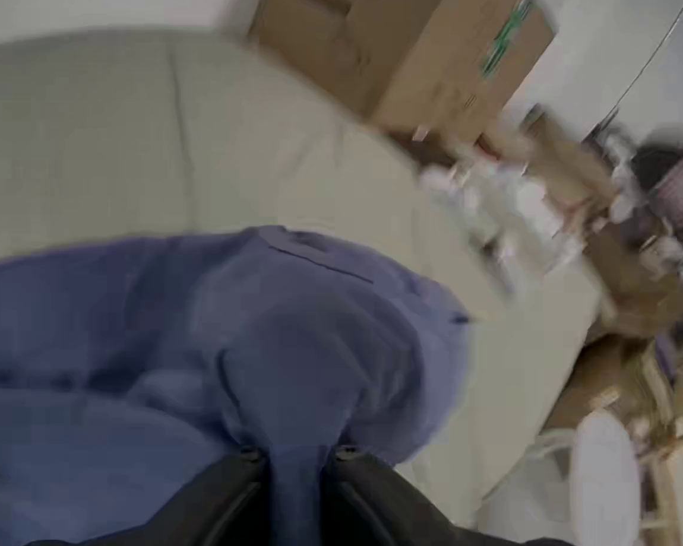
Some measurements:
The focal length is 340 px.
| d(the blue shirt located at [72, 378], the olive bed located at [72, 146]) (m) | 0.286 |
| d(the point at [164, 158], the point at [488, 488]) (m) | 0.487 |
| d(the point at [97, 473], the point at [34, 323]) (m) | 0.117 |
| d(the point at [312, 186], the point at [594, 296]) (m) | 0.717 |
| which farther the blue shirt located at [72, 378] vs the olive bed located at [72, 146] | olive bed |
| farther from viewpoint the point at [594, 296] vs the point at [97, 473] | point at [594, 296] |
| measured depth of the point at [488, 488] (m) | 0.262 |
| depth reading for the point at [582, 190] (m) | 1.157 |
